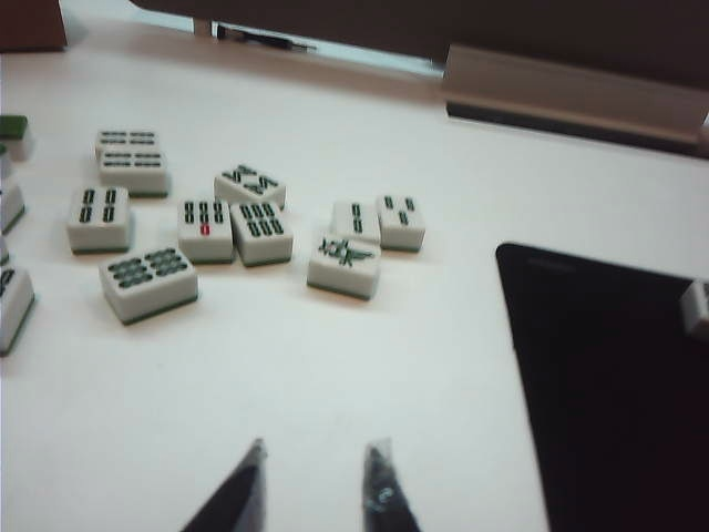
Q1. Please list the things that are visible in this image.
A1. Mahjong tiles, a white tabletop, a flat black object, dark objects along the back and two gripper fingers are visible.

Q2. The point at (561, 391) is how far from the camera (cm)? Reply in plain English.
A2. 29.6 cm.

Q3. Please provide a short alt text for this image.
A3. Mahjong tiles lie scattered on a white table in front of a gripper.

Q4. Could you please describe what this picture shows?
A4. The picture shows white mahjong tiles with green backs scattered on a white surface, with a flat black object to the right and the tips of a gripper at the bottom.

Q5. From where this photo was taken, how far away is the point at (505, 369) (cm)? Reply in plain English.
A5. Estimated at 30.5 cm.

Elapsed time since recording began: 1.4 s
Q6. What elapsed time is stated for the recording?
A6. 1.4 seconds

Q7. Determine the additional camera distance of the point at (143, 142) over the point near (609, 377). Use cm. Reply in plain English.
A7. 8.0 cm.

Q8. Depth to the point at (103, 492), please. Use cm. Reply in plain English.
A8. 21.2 cm, roughly.

